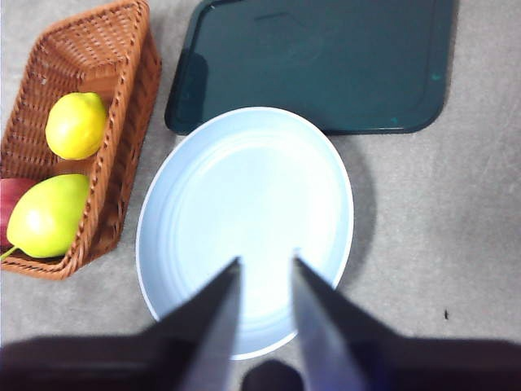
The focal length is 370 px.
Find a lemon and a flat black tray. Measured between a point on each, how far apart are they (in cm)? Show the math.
Lemon: pixel (76, 125), depth ≈ 37.2 cm
Flat black tray: pixel (326, 56), depth ≈ 31.9 cm
Gap in the image plane ≈ 24.9 cm
Depth gap = 37.2 - 31.9 = 5.3 cm
Total distance = √(gap in the image plane² + depth gap²) = √(24.9² + 5.3²) = 25.5 cm
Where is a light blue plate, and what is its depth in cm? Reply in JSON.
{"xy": [244, 212], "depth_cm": 31.7}
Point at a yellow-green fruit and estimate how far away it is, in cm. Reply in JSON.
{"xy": [47, 215], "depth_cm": 32.4}
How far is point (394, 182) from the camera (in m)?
0.268
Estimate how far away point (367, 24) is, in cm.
30.9
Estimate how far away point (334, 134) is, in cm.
30.1
